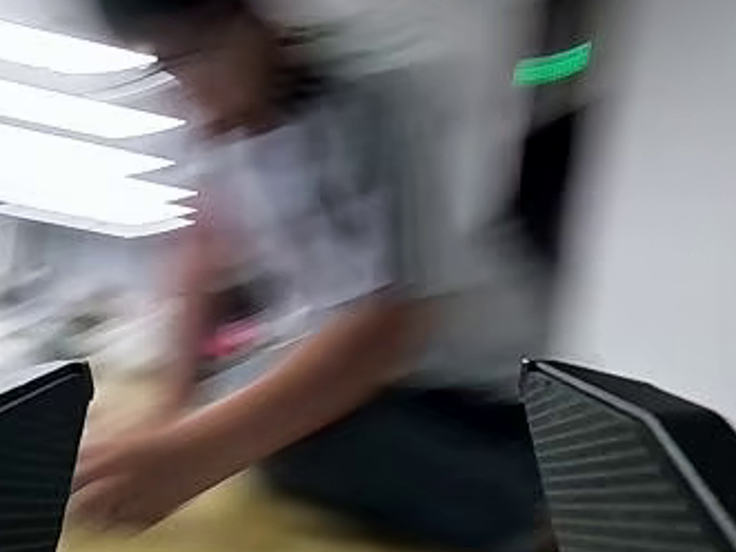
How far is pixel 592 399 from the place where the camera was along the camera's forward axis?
0.082m

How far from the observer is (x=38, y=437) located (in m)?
0.081

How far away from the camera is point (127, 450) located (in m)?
0.603

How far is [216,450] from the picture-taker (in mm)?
642

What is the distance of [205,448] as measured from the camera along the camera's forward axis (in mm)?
635

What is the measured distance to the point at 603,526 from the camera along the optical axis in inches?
3.16

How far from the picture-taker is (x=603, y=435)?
79 mm

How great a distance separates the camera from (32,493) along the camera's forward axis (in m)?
0.080

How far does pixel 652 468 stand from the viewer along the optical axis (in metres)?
0.070
